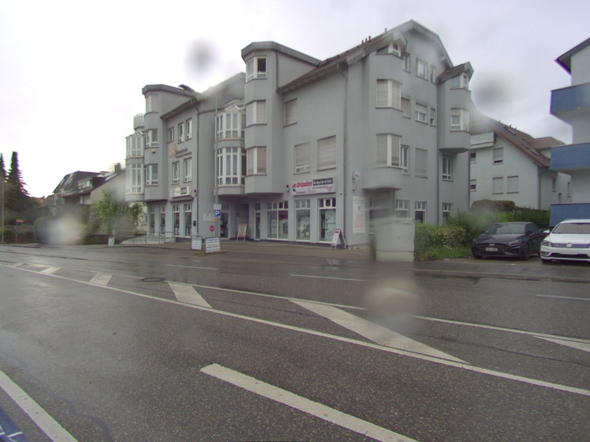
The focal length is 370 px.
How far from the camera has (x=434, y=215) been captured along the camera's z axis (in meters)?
24.6

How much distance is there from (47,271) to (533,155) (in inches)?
1495

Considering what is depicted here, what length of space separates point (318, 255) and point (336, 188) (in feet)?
13.4

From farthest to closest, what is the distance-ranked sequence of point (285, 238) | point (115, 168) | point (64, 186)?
1. point (64, 186)
2. point (115, 168)
3. point (285, 238)

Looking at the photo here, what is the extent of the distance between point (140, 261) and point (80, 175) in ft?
197

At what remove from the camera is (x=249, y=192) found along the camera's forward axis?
22.8 m

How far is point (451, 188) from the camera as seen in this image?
2611cm

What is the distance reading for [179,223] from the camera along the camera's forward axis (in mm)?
27411

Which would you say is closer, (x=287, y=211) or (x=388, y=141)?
(x=388, y=141)

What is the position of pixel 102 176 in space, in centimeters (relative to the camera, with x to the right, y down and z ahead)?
(-3475, -786, 6466)

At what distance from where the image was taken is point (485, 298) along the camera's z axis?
1376cm

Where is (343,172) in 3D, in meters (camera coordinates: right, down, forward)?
(2.48, -2.47, 19.34)

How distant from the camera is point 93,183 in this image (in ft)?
180

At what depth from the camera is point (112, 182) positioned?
53.0 meters

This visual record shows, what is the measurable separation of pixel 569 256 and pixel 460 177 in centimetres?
1603

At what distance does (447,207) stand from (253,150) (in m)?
14.1

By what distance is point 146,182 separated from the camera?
2972cm

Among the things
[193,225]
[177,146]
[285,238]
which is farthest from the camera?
[177,146]

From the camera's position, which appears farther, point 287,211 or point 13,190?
point 13,190

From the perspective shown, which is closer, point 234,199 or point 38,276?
point 38,276

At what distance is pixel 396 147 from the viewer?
64.7ft

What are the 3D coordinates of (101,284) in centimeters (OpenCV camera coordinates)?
(-518, 165, 964)

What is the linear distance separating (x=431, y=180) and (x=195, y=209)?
630 inches
